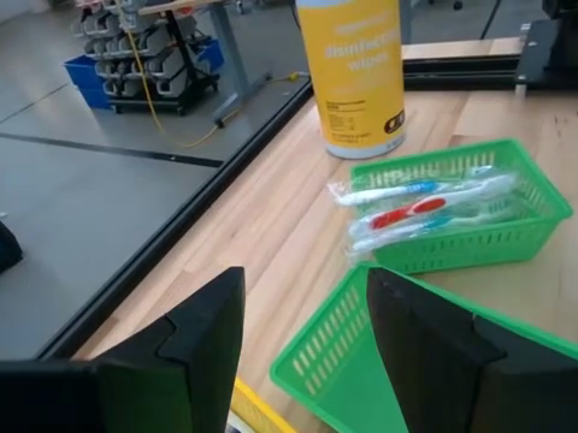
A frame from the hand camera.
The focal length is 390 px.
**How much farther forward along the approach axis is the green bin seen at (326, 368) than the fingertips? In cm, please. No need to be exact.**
13

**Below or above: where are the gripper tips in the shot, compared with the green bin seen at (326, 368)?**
Above.

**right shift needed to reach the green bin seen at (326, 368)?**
Yes.

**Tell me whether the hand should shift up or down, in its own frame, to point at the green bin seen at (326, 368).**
down

